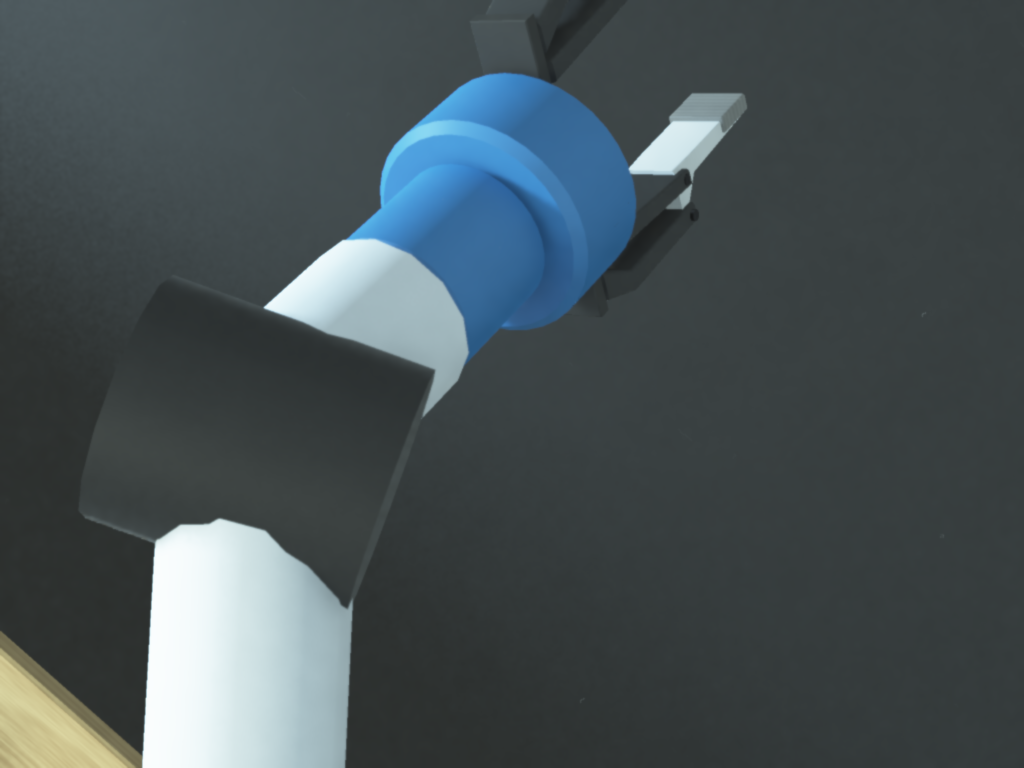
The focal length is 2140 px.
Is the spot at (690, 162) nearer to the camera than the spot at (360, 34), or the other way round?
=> It looks like the spot at (690, 162) is nearer.
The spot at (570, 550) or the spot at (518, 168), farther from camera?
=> The spot at (570, 550) is more distant.
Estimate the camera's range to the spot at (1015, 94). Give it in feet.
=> That's 5 ft.
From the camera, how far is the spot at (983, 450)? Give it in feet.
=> Estimated at 5 ft.
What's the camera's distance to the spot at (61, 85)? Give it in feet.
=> About 5 ft from the camera.
